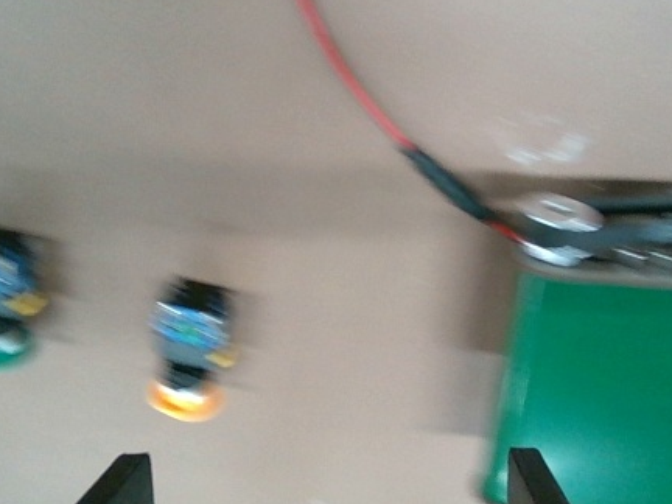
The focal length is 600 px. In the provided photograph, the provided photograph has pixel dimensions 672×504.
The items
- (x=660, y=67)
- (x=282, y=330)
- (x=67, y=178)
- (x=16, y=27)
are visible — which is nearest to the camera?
(x=660, y=67)

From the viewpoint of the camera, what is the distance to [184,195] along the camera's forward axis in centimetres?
32.8

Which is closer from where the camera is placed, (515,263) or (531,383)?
(531,383)

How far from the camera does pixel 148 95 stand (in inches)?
11.86

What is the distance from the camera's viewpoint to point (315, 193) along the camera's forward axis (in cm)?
32.0

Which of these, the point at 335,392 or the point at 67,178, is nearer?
the point at 67,178

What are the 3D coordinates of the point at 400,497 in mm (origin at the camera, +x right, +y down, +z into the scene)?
(47, 177, 436)

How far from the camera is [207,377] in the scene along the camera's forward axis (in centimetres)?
36.0

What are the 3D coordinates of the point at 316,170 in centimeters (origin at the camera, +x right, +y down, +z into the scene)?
(-1.0, -4.2, 31.3)

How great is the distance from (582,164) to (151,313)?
0.856 ft

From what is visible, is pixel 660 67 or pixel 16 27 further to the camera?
pixel 16 27

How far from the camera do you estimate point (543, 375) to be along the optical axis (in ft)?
0.920

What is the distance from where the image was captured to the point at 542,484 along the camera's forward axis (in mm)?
128

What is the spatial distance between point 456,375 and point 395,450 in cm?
7.8

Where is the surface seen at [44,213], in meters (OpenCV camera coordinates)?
(-0.162, -0.021, 0.344)

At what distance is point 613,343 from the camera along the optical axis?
0.265 meters

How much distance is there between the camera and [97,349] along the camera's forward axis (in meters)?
0.392

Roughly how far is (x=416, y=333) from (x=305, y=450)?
0.416 feet

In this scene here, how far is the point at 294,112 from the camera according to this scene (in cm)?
29.8

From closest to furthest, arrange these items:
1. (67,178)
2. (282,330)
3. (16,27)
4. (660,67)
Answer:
(660,67), (16,27), (67,178), (282,330)

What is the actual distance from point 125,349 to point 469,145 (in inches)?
9.76

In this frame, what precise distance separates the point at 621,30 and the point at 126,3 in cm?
22.6

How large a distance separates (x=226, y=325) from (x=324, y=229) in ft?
0.258
